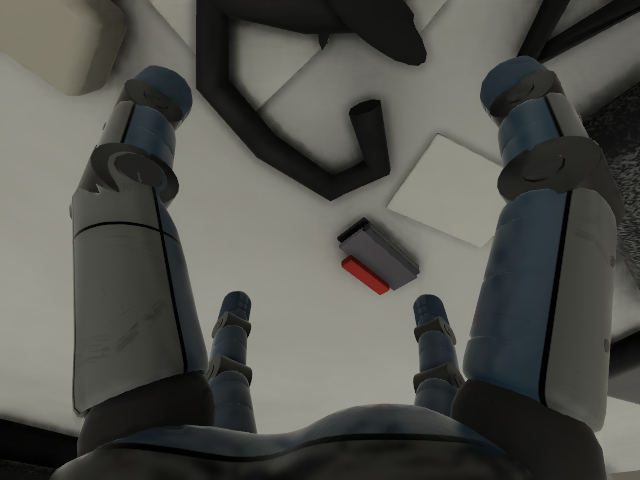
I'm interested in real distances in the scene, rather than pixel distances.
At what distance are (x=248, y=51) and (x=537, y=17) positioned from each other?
0.166 metres

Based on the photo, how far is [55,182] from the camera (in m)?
0.241

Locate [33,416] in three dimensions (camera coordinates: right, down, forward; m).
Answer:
(-0.676, 0.416, 0.640)

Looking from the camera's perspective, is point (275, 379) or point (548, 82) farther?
point (275, 379)

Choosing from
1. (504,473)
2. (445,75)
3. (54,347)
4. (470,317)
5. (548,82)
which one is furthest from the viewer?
(54,347)

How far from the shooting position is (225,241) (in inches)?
10.92

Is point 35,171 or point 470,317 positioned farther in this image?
point 470,317

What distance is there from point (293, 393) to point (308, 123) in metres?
0.485

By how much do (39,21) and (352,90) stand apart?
0.170m

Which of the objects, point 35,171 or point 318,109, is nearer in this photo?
point 318,109

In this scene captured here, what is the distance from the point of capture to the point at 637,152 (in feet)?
0.536

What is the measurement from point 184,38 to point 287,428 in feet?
2.397

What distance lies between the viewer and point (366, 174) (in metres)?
0.202

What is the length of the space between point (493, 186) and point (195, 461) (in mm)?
260

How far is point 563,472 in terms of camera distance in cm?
3.4

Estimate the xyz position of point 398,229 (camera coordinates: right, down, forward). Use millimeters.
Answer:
(75, -10, 260)

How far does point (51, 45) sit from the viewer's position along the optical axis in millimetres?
141

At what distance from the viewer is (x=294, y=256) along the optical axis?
0.287 meters

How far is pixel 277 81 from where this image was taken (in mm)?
183

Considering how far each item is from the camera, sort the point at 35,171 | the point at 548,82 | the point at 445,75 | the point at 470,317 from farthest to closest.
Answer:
1. the point at 470,317
2. the point at 35,171
3. the point at 445,75
4. the point at 548,82

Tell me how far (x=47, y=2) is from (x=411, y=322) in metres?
0.402

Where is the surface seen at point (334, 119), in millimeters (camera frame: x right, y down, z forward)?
(11, -89, 199)

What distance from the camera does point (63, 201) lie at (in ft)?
0.831
